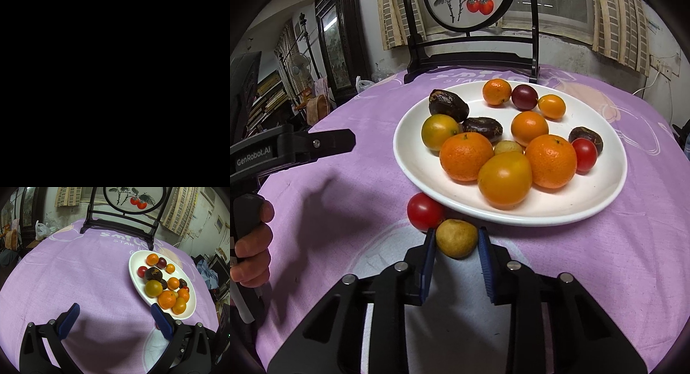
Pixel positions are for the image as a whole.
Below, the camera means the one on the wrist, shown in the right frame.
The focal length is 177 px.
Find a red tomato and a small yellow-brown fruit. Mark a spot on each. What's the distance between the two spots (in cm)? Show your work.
Red tomato: at (424, 211), depth ≈ 12.1 cm
Small yellow-brown fruit: at (457, 240), depth ≈ 10.7 cm
Offset in the image plane ≈ 2.8 cm
Depth offset = 12.1 − 10.7 = 1.4 cm
Straight-line distance = √(offset in the image plane² + depth offset²) = √(2.8² + 1.4²) = 3.1 cm
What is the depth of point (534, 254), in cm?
11.0
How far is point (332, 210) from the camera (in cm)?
15.9
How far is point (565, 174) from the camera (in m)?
0.11
